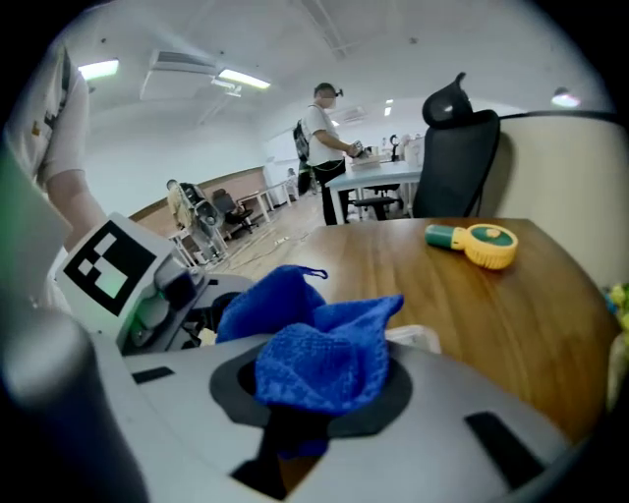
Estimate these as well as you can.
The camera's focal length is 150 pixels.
Prompt: I'm wondering how far the point at (442, 283) is from the calculator at (418, 339). (in centimeters) Format: JSON
Response: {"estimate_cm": 10}

Prompt: I want to know how far the calculator at (418, 339) is from the camera. (in centimeters) Format: JSON
Response: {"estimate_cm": 9}

Prompt: Please tell me the depth of the point at (442, 283) as seen from the camera. (in centimeters) Format: JSON
Response: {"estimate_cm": 15}

Prompt: Can you tell how far the point at (430, 200) is from the camera? (in centimeters) Format: JSON
Response: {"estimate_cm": 55}

Prompt: Nearer to camera: the point at (229, 252), or the point at (340, 118)? Format: JSON
Response: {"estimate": "point at (229, 252)"}

